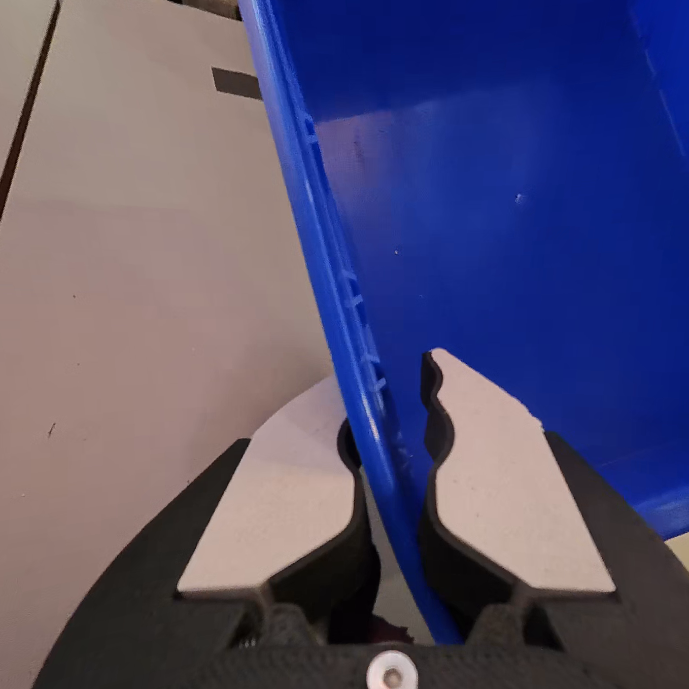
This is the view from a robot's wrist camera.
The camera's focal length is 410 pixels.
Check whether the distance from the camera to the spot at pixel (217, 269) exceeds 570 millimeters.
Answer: No.
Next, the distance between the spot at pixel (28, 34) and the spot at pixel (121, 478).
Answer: ~478 millimeters.
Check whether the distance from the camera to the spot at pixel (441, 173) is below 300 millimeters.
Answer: Yes.
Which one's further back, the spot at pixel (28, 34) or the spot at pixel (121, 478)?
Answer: The spot at pixel (28, 34).
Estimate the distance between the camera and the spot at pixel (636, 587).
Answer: ~53 millimeters.
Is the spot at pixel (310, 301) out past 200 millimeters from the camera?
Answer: Yes.
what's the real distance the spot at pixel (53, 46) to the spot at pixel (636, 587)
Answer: ~603 millimeters.
